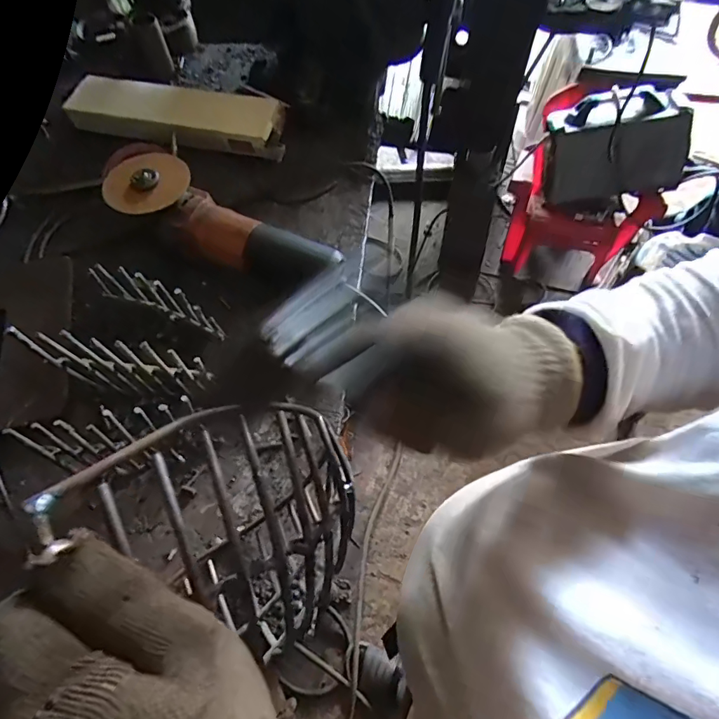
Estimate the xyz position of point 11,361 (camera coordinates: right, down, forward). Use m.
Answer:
(-0.368, 0.002, 0.480)

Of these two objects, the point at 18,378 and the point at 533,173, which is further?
the point at 533,173

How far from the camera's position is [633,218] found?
4.700ft

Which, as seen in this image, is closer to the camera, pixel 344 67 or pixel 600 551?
pixel 600 551

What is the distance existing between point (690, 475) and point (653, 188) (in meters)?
1.477

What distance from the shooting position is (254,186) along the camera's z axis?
0.613 m

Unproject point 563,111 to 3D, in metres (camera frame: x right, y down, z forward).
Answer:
(0.579, -0.704, 1.290)

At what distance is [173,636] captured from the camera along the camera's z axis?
15.5 centimetres

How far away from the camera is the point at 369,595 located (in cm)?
115.9

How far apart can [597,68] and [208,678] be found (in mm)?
1831

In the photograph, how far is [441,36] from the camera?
64.3cm

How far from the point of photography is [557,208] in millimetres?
1472

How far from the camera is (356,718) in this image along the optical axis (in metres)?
1.067

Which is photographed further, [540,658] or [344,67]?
[344,67]

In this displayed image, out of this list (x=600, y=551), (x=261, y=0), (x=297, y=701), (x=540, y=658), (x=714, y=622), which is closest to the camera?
(x=714, y=622)

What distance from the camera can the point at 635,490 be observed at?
232mm

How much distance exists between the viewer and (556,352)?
24.5 centimetres

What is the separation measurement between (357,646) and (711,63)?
8.903 feet

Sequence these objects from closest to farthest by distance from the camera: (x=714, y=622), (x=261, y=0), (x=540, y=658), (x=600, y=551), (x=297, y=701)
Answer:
1. (x=714, y=622)
2. (x=540, y=658)
3. (x=600, y=551)
4. (x=261, y=0)
5. (x=297, y=701)

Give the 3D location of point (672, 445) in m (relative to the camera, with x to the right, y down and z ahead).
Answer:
(0.160, 0.044, 0.232)

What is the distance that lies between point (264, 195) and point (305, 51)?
0.676 feet

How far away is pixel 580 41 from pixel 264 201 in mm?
1285

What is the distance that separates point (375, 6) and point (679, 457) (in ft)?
2.097
